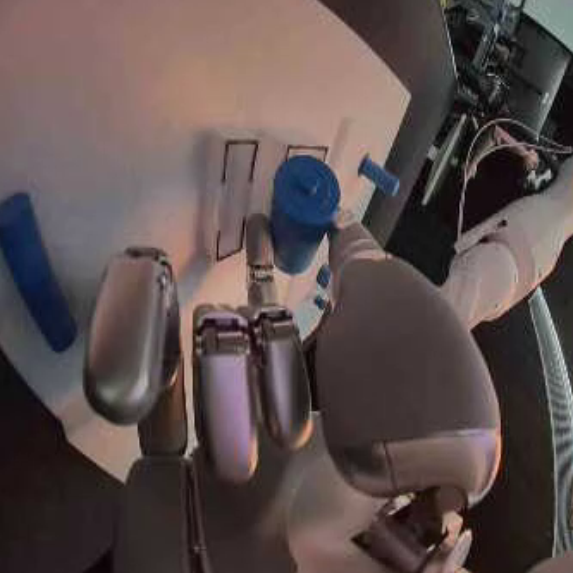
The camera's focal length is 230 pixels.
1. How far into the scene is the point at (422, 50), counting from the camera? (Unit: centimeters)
The range from the camera to the point at (422, 50) is 19.2 cm.
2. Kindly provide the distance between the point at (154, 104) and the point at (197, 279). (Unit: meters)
In the real scene, the point at (154, 104) and the point at (197, 279) are separated by 0.086 m, point to point.
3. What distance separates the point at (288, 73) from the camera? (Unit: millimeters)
The camera is separated from the point at (288, 73) by 104 mm.
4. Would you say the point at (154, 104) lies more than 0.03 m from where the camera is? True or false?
true
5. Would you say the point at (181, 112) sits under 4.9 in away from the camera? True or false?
true
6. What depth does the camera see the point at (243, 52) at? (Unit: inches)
The point at (243, 52) appears at a camera distance of 3.2 in.
